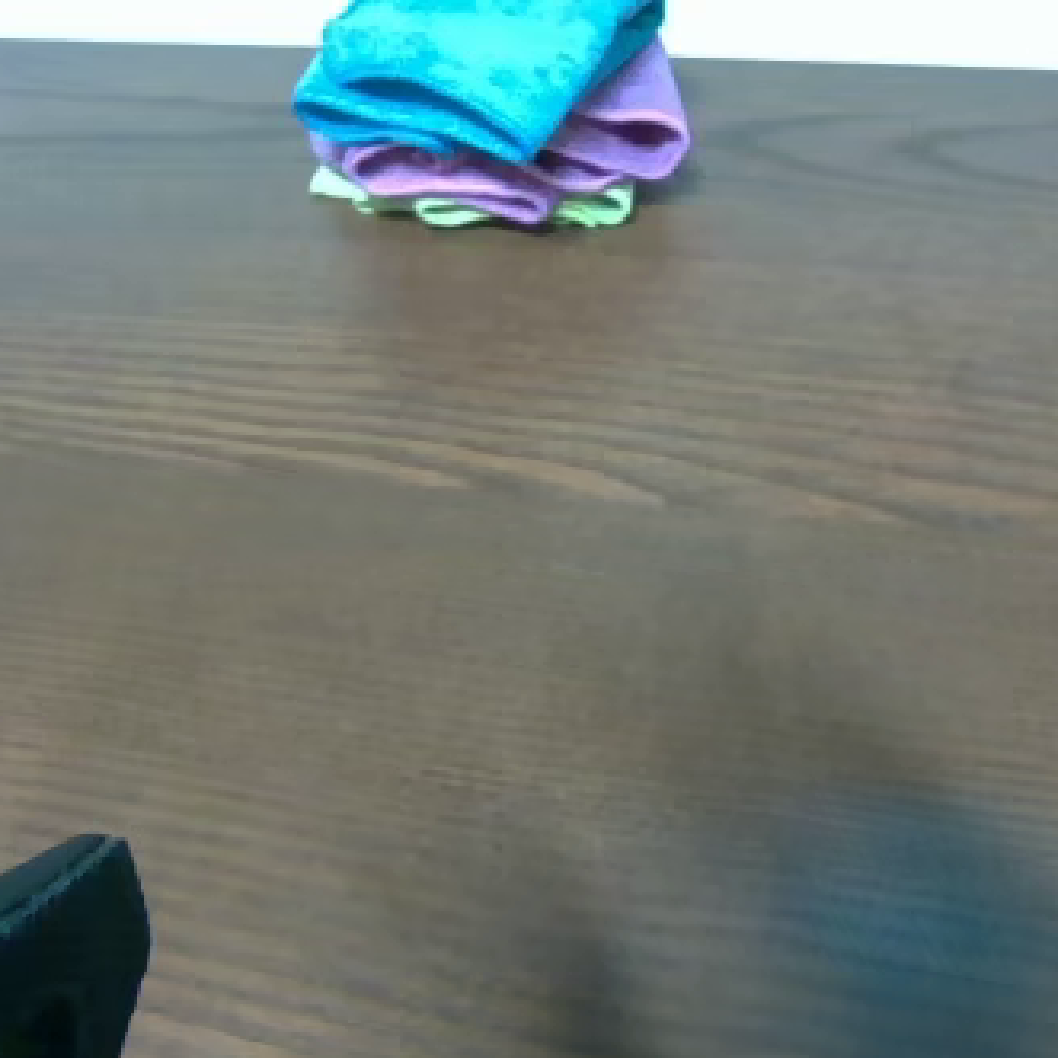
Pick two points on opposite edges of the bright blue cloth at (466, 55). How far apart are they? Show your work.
True span ~ 12.2 cm
Edge pixels: (318, 55), (631, 55)
Span in pixels = 631 - 318 = 313 px
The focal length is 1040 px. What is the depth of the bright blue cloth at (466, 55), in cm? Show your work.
Depth = focal length * true span / span in pixels = 1040 * 12.2 / 313 = 40.5 cm
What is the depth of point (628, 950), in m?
0.226
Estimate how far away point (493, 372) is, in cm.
37.0
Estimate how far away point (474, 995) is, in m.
0.220
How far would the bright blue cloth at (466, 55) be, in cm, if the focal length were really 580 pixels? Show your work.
Depth = focal length * true span / span in pixels = 580 * 12.2 / 313 = 22.6 cm
